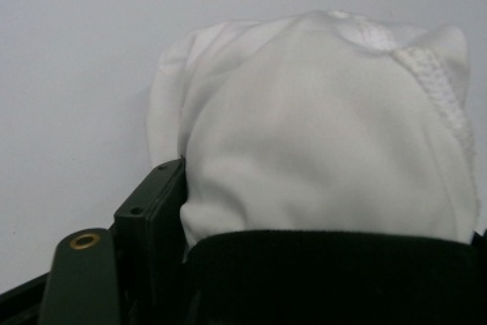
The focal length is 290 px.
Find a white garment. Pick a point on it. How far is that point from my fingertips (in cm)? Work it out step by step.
Where the fingertips would meet: at (274, 182), depth ≈ 11.4 cm
White garment: at (307, 103), depth ≈ 7.8 cm
Ahead = object depth - fingertip depth = 7.8 - 11.4 = -3.6 cm
Right of the fingertips ≈ 0.6 cm
Down from the fingertips ≈ -2.3 cm
Straight-line distance = √(ahead² + right² + down²) = √((-3.6)² + 0.6² + (-2.3)²) = 4.3 cm
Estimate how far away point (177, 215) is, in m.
0.09
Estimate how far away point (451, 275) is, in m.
0.05
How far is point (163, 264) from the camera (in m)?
0.08
